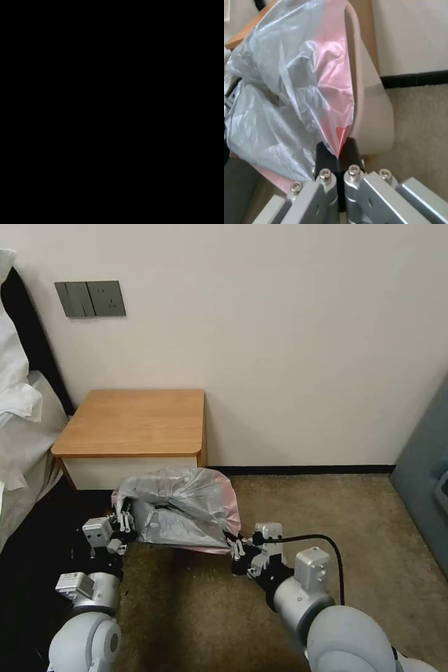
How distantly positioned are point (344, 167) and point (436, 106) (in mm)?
696

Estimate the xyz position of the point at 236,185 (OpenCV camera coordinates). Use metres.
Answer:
(-0.394, 0.219, 0.565)

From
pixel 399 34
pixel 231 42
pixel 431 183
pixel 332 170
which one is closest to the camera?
pixel 332 170

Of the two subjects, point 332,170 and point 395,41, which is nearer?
point 332,170

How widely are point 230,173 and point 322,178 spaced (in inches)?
24.49

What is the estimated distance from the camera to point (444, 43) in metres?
0.598

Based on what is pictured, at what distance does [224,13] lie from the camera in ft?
1.644

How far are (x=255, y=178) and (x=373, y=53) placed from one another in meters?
0.646

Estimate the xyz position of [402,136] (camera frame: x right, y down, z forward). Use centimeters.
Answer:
(26.9, 7.4, 63.6)

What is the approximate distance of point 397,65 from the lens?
70.3cm

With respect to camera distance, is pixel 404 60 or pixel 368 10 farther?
pixel 404 60

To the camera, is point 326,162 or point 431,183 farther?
point 431,183

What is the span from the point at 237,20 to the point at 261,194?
545 millimetres

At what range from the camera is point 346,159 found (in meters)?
0.105

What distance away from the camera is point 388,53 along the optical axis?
682 mm

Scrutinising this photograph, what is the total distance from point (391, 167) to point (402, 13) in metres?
0.434

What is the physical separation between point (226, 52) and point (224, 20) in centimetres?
8.6

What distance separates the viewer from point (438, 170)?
532 millimetres

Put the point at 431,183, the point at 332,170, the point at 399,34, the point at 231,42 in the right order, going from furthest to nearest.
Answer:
the point at 399,34 > the point at 431,183 > the point at 231,42 > the point at 332,170

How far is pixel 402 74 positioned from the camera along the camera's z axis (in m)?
0.726

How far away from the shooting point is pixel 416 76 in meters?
0.709

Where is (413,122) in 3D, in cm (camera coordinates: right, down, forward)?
(32.2, 3.3, 65.3)

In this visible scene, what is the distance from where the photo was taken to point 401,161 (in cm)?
58.4
